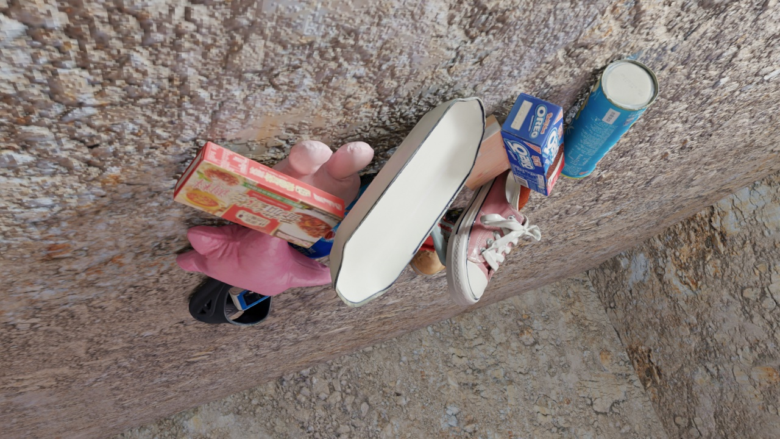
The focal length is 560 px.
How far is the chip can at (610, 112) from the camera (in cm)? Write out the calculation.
Edge pixels: (653, 71), (562, 175)
True span across the line of sight ≈ 18.8 cm
Span in the image = √((653 − 562)² + (175 − 71)²) = 138 px
Depth = focal length × true span / span in the image = 560 × 18.8 / 138 = 76.3 cm
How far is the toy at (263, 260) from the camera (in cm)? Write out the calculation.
Edge pixels: (187, 233), (331, 281)
True span across the line of sight ≈ 19.2 cm
Span in the image = √((331 − 187)² + (281 − 233)²) = 152 px
Depth = focal length × true span / span in the image = 560 × 19.2 / 152 = 70.7 cm
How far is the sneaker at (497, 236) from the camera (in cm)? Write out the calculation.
Edge pixels: (510, 171), (460, 304)
True span across the line of sight ≈ 20.7 cm
Span in the image = √((510 − 460)² + (304 − 171)²) = 142 px
Depth = focal length × true span / span in the image = 560 × 20.7 / 142 = 81.6 cm
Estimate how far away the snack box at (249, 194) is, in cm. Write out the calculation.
Edge pixels: (187, 166), (336, 226)
True span across the line of sight ≈ 16.0 cm
Span in the image = √((336 − 187)² + (226 − 166)²) = 161 px
Depth = focal length × true span / span in the image = 560 × 16.0 / 161 = 55.7 cm
